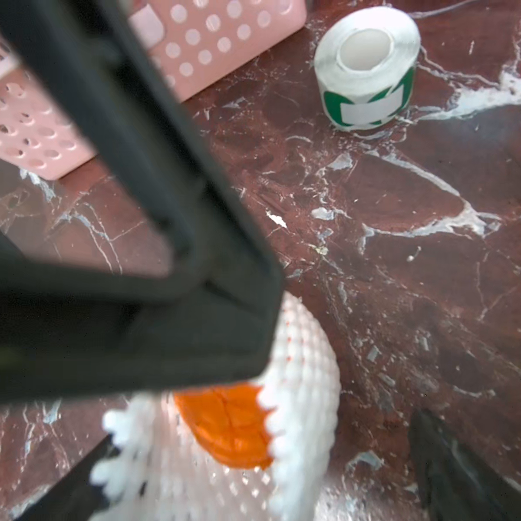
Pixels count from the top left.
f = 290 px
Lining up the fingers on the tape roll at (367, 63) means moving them 4.7 cm right and 10.5 cm up.
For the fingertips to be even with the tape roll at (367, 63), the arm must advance 12.4 cm.
